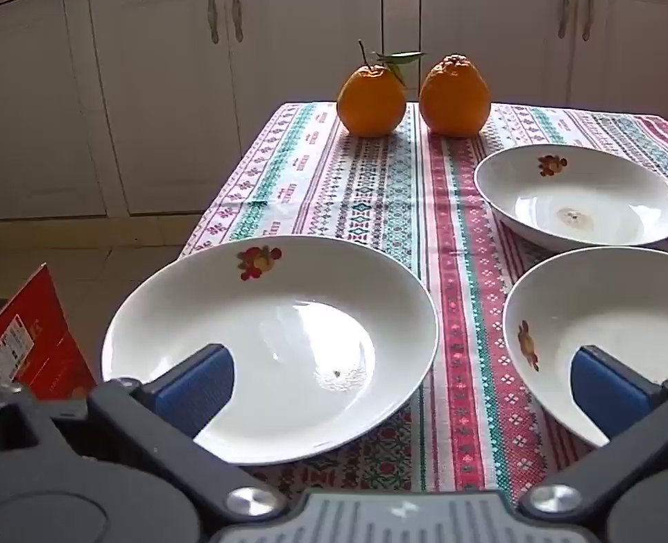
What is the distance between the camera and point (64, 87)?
1204 mm

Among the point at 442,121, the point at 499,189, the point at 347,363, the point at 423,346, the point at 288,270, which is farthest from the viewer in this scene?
the point at 442,121

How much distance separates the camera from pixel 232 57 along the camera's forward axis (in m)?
1.146

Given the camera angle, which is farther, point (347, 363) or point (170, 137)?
point (170, 137)

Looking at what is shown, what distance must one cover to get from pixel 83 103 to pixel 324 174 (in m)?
1.058

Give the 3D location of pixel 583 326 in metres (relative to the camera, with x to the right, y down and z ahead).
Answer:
(0.148, 0.036, 0.284)

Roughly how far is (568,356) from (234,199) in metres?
0.313

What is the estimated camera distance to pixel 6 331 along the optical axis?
677 mm

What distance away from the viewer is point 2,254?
149.9 cm

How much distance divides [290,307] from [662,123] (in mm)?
601

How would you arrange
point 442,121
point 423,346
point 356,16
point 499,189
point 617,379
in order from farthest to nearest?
point 356,16 → point 442,121 → point 499,189 → point 423,346 → point 617,379

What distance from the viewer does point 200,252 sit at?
0.332 m

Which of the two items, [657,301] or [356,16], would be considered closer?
[657,301]

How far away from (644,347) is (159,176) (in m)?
1.302

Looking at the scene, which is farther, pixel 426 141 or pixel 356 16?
pixel 356 16

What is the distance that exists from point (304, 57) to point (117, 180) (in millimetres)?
636

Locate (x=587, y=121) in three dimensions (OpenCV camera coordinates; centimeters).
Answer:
(33.2, -19.5, 60.2)

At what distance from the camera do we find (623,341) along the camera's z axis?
0.884ft

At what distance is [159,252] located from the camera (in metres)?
1.449

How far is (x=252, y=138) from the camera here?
126.5 cm

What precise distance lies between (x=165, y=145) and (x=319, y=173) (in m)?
0.931

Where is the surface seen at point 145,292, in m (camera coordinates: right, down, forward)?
(-0.115, 0.014, 0.301)

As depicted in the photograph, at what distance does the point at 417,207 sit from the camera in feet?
1.404
